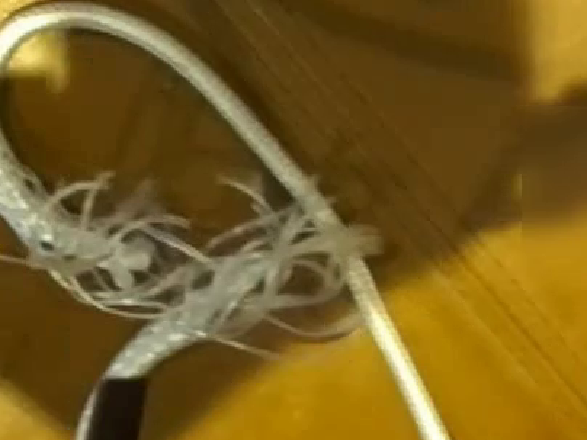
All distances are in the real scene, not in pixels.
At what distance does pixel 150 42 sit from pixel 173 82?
10 mm

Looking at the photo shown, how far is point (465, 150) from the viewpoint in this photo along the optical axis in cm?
25.0

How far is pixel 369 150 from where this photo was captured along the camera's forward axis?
0.819ft

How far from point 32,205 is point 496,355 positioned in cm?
12.0

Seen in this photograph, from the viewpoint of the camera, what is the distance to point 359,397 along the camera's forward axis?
271 mm

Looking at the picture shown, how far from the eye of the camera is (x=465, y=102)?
9.69 inches

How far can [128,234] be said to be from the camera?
25.5cm

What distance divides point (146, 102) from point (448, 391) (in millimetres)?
105

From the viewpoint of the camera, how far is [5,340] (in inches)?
10.35

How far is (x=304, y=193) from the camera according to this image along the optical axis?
24.9 cm

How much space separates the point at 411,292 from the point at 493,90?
0.170 feet

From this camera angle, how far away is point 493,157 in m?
0.250

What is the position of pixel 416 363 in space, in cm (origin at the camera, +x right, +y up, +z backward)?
(3.1, -3.6, -26.7)

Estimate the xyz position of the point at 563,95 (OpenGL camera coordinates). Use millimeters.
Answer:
(60, 28, -245)

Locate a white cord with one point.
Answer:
[403,366]
